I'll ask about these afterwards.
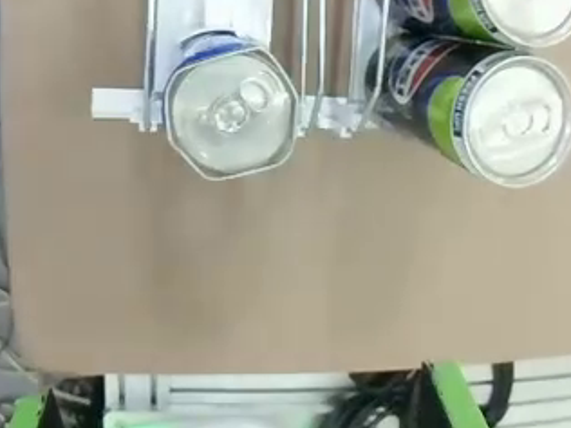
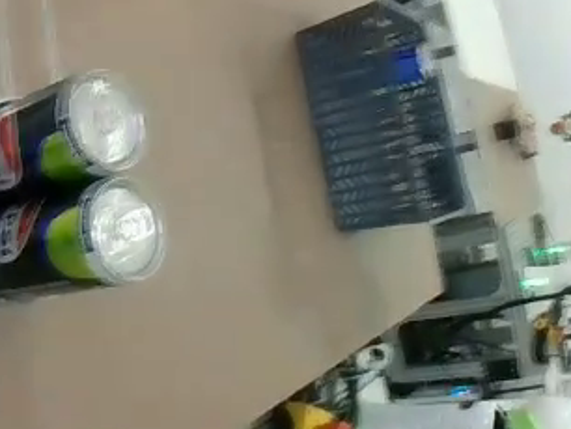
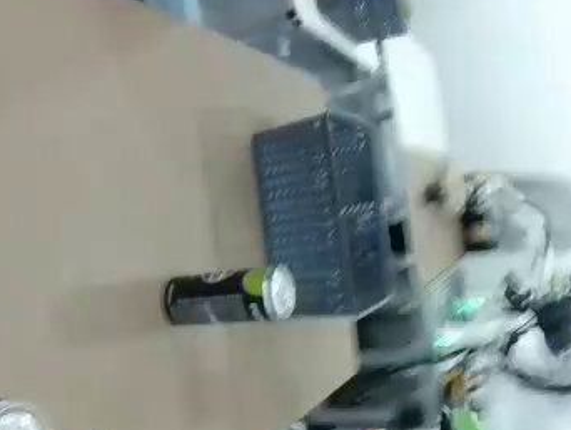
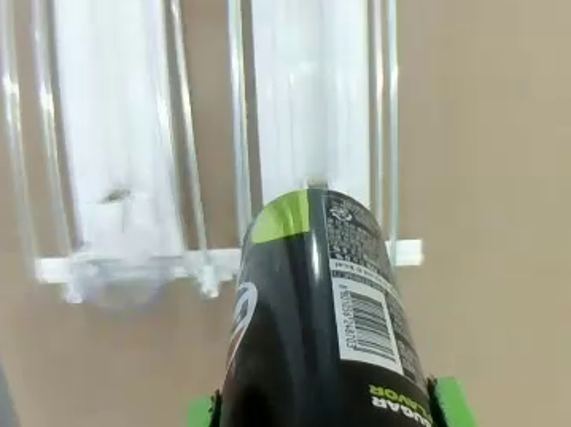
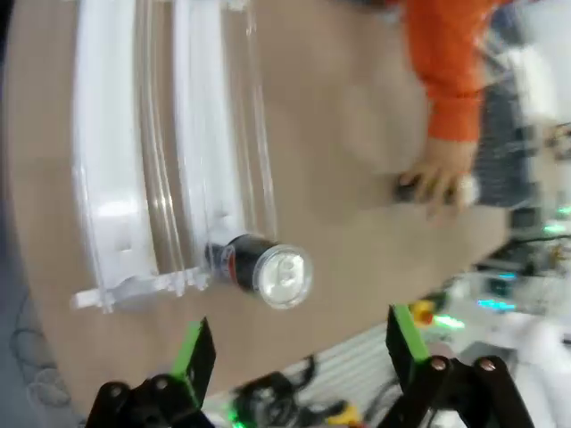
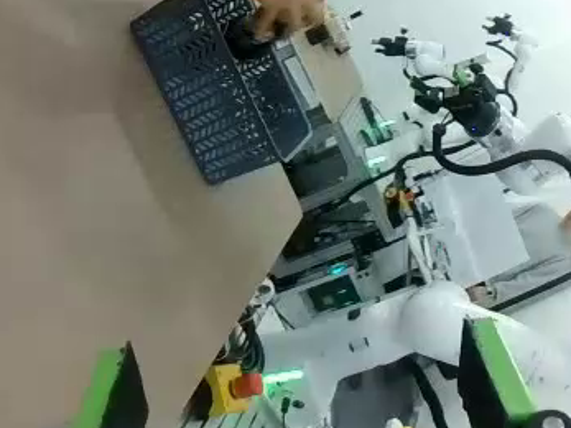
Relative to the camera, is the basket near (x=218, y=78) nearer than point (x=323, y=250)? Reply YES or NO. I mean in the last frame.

YES

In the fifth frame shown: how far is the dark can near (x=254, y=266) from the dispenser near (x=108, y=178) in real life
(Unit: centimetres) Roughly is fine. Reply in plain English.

Approximately 19 centimeters.

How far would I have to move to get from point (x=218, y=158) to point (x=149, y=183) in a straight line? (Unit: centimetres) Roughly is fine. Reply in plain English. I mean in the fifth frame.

Around 9 centimeters.

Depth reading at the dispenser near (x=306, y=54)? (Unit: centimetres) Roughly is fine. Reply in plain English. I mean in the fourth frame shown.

About 32 centimeters.

